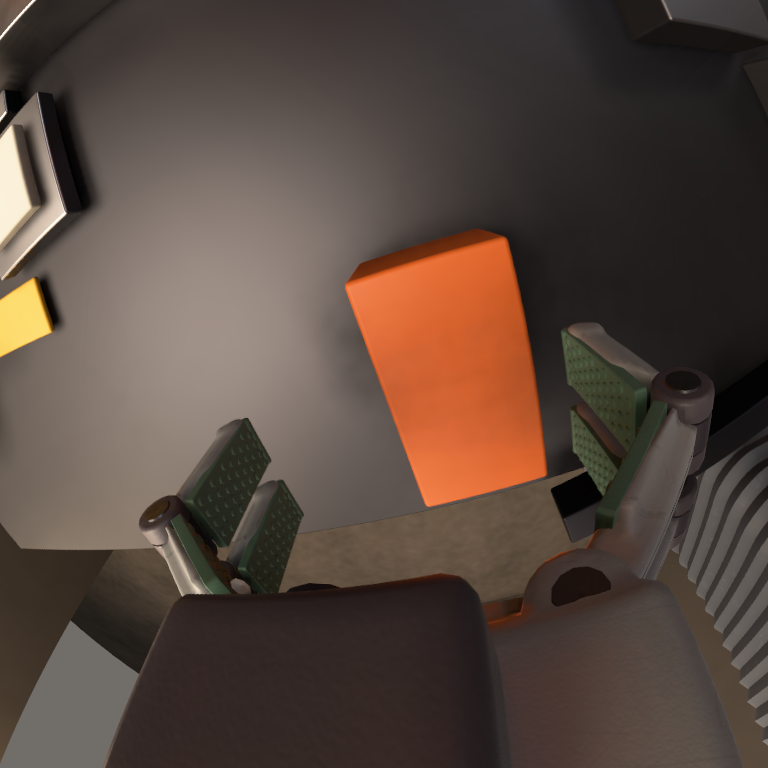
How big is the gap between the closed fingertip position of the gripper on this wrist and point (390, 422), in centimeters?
7.9

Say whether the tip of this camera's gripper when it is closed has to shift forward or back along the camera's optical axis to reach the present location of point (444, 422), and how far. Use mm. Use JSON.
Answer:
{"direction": "forward", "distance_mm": 19}

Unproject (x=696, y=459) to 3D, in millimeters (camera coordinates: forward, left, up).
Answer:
(67, -72, -17)

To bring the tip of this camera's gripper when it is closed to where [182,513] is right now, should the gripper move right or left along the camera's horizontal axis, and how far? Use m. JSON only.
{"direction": "left", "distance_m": 0.068}

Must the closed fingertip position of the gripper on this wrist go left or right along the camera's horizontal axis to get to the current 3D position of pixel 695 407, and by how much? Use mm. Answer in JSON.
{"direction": "right", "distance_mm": 53}

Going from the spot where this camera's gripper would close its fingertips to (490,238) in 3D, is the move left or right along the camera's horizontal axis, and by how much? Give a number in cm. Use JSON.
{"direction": "right", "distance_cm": 2.6}

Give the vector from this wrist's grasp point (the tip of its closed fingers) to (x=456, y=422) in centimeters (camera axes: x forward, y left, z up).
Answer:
(1.9, -1.8, 0.3)

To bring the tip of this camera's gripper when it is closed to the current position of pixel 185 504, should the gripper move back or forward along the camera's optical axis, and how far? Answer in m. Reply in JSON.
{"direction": "back", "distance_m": 0.039}

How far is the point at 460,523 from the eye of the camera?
133.5cm

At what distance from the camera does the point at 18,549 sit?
0.992 m

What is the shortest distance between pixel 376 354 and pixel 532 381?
0.204 feet

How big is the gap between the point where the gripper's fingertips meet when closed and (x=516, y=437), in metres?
0.050

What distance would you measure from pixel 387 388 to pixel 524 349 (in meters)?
0.055

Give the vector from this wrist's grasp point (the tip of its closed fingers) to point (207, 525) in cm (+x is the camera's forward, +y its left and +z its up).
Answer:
(-3.7, 6.3, -2.2)

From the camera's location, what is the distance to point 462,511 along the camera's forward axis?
130.7 centimetres

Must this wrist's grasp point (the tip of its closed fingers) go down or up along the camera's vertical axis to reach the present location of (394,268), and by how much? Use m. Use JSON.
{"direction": "up", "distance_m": 0.058}

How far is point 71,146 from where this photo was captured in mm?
142

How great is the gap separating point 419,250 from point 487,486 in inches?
4.25

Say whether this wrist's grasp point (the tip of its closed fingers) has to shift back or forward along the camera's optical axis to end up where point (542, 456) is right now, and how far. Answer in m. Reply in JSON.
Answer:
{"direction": "forward", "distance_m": 0.025}

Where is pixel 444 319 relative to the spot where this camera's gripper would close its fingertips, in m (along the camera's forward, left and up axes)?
(0.000, -0.010, 0.042)
